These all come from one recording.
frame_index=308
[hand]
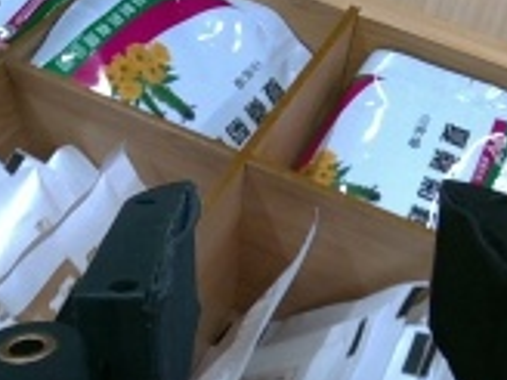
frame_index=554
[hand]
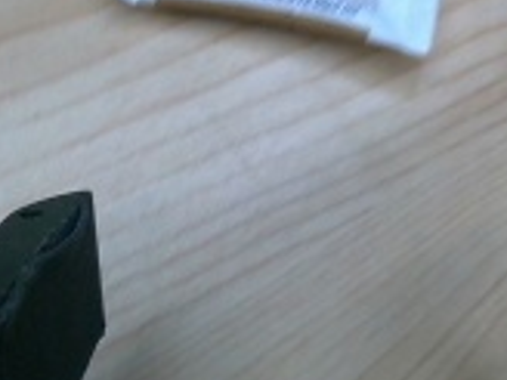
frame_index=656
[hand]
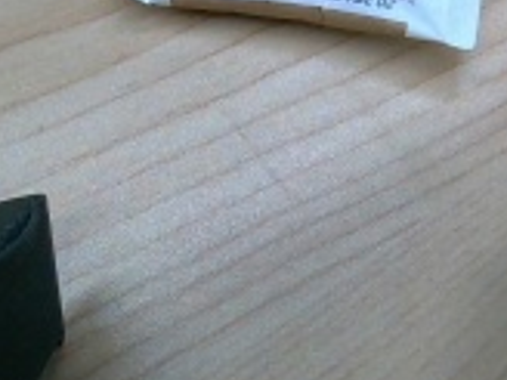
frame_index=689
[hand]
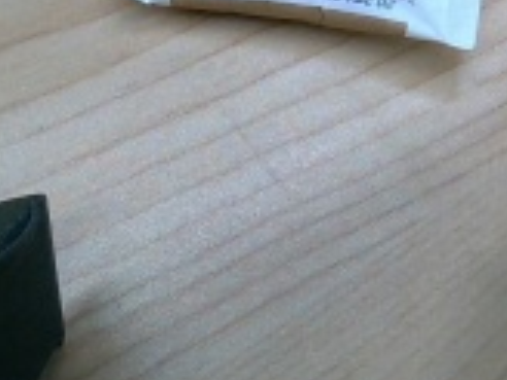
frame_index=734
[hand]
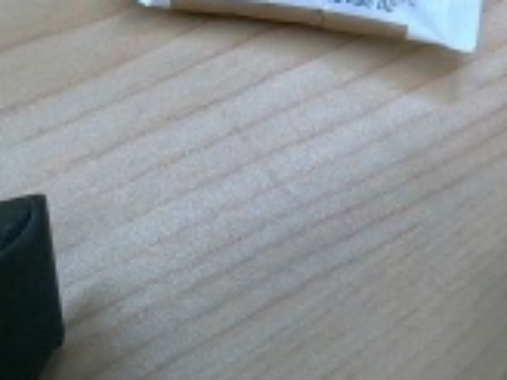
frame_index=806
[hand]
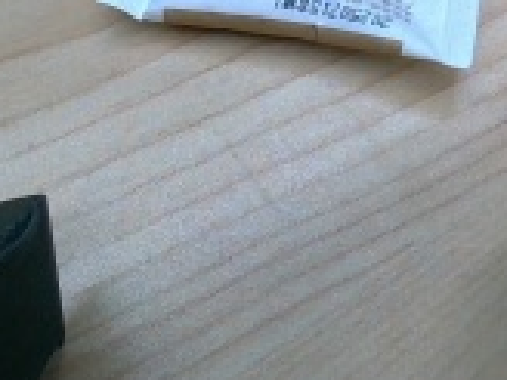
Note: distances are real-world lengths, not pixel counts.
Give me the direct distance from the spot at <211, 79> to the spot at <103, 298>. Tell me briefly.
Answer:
They're about 0.045m apart.
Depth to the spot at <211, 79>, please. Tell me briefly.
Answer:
0.125m.
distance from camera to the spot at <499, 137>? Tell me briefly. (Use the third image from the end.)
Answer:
0.118m.
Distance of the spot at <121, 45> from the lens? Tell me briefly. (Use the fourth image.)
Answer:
Looks like 0.130m.
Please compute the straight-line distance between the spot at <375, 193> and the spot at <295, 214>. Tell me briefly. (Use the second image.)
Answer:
My estimate is 0.016m.
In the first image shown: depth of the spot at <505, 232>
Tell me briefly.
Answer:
Its depth is about 0.087m.
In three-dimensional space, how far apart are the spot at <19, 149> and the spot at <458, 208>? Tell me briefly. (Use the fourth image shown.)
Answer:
Close to 0.076m.
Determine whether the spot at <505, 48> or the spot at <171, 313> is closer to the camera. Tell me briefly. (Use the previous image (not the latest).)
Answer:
It looks like the spot at <171, 313> is nearer.
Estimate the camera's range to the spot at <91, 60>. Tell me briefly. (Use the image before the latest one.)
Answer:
Roughly 0.128m from the viewpoint.
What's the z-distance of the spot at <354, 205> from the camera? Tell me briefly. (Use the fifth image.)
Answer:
Roughly 0.112m.
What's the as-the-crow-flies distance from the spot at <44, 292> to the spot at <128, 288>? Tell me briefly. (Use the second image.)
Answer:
The distance is about 0.039m.
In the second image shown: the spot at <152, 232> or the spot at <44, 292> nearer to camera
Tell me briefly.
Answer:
The spot at <44, 292> is nearer.
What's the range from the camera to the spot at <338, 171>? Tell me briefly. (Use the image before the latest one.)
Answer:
I'd estimate 0.116m.
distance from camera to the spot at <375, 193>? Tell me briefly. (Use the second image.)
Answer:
About 0.127m.
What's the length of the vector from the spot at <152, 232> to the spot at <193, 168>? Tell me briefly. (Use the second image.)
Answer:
They're about 0.015m apart.
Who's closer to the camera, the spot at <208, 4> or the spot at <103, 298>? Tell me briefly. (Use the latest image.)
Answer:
Closer: the spot at <103, 298>
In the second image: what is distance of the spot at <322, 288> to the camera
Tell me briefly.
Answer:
Roughly 0.118m from the viewpoint.
